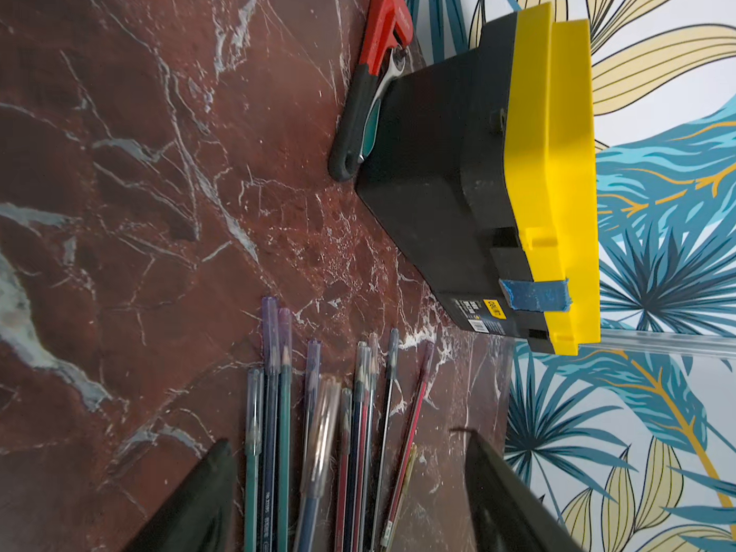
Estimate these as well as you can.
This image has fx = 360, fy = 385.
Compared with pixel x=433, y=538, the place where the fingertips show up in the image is higher.
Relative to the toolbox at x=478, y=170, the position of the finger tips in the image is lower.
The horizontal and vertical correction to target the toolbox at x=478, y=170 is 9 cm to the right and 2 cm up.
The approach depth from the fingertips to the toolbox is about 17 cm.
